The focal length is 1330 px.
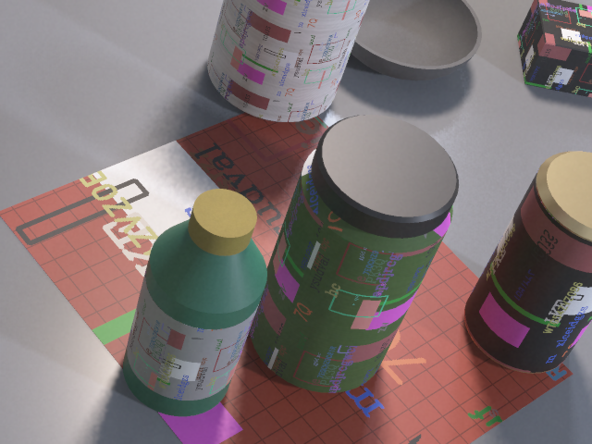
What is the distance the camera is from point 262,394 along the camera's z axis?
2.309 feet

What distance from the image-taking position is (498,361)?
2.465 feet

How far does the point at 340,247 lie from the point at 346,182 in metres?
0.032

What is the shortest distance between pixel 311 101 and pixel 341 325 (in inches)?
8.38

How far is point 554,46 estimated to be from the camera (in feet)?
2.981

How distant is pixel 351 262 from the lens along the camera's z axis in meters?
0.630

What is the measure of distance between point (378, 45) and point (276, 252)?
0.933 feet

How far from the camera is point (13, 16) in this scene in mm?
853

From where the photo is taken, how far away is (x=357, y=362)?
691 millimetres

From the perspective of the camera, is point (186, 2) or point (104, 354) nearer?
point (104, 354)

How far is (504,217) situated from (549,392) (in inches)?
5.22

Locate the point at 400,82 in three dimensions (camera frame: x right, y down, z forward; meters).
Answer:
(0.072, -0.095, 0.904)

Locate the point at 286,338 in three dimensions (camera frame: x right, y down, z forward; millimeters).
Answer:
(-5, 60, 686)

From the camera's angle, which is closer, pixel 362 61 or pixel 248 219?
pixel 248 219

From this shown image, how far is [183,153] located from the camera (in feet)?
2.652

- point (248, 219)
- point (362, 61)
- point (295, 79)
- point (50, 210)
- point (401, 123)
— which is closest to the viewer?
point (248, 219)

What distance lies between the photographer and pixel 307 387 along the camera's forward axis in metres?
0.704
